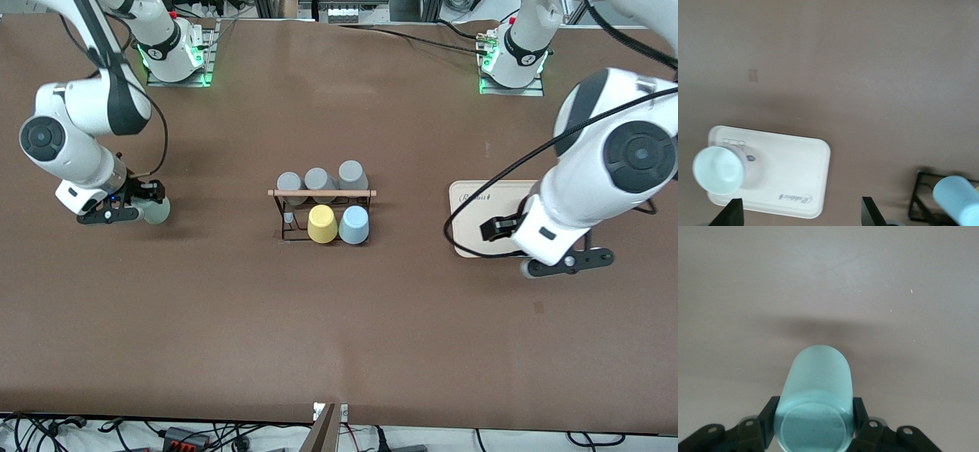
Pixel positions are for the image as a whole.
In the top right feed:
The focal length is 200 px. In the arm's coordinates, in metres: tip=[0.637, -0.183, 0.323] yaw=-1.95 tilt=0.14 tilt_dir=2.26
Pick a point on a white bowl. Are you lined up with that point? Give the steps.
White bowl: pixel (719, 170)
Going straight down, the gripper lands at: (820, 122)
Gap right in the image ≈ -0.261 m
Gap up in the image ≈ -0.119 m
Image right, in the arm's axes = (cos(yaw), sin(yaw)) = (cos(-1.95), sin(-1.95)) = (-0.370, -0.929)
Image up, in the arm's axes = (-sin(yaw), cos(yaw)) = (0.929, -0.370)
Move = gap right × image right + gap up × image up = -0.261 × (-0.370, -0.929) + (-0.119) × (0.929, -0.370) = (-0.014, 0.286) m
New position = tip + move = (0.637, -0.183) + (-0.014, 0.286) = (0.623, 0.103) m
Length of the move = √((-0.014)² + 0.286²) = 0.286 m
Lined up (within 0.02 m)? 0.286 ≥ 0.02, so no
